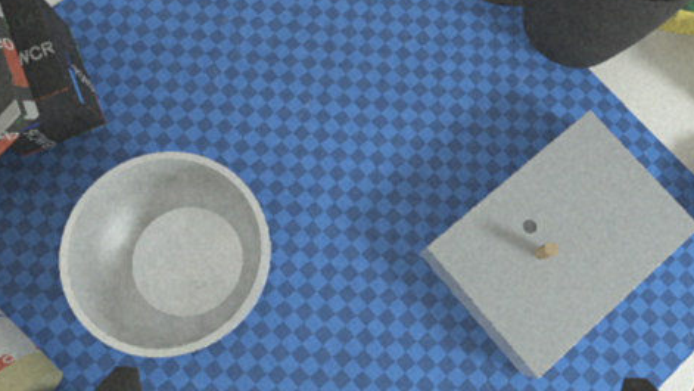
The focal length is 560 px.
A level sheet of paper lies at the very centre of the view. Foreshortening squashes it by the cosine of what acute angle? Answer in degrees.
13

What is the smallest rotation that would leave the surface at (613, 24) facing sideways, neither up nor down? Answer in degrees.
2

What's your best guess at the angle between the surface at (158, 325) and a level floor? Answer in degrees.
54

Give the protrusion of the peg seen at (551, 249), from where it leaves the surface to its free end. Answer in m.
0.016

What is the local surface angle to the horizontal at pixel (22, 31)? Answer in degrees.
0

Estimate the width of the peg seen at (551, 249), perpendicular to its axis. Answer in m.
0.008

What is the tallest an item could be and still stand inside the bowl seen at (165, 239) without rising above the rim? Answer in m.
0.045

